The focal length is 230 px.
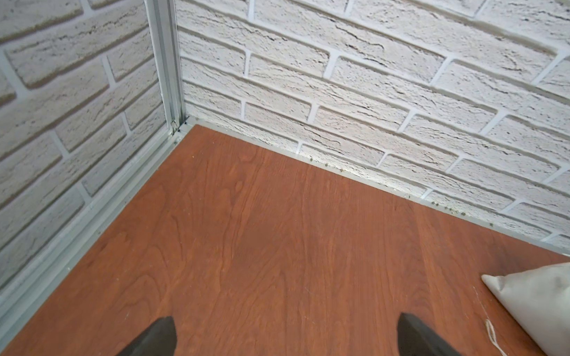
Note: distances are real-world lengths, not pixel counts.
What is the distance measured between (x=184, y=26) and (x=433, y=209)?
609 mm

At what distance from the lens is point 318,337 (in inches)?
12.00

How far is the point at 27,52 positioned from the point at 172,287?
0.962ft

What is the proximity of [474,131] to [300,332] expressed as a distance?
1.470 ft

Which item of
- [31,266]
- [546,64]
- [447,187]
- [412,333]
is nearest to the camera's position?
[412,333]

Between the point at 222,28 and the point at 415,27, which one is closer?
the point at 415,27

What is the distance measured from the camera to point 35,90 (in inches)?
10.82

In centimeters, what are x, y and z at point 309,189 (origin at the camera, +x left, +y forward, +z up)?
(-4.9, 47.1, -2.4)

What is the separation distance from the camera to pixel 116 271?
0.305 meters

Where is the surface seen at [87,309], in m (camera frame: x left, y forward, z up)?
(0.234, 0.273, -0.146)

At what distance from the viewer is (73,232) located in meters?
0.346

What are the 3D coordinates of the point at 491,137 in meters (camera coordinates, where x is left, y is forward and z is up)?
(-0.383, 0.435, 0.069)

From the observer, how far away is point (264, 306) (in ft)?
1.033

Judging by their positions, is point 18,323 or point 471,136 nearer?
point 18,323

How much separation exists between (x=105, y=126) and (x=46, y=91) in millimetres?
99

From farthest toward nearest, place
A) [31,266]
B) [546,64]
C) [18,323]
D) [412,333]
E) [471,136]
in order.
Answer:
1. [471,136]
2. [546,64]
3. [31,266]
4. [18,323]
5. [412,333]

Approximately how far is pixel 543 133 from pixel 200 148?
0.625 meters

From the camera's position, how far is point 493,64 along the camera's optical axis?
0.365 m

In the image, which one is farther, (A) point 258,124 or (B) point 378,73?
(A) point 258,124

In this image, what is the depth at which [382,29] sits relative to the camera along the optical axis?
37.1 cm

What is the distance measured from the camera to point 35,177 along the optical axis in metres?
0.297

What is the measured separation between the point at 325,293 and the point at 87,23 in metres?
0.471

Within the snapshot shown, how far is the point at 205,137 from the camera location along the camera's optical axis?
500 mm
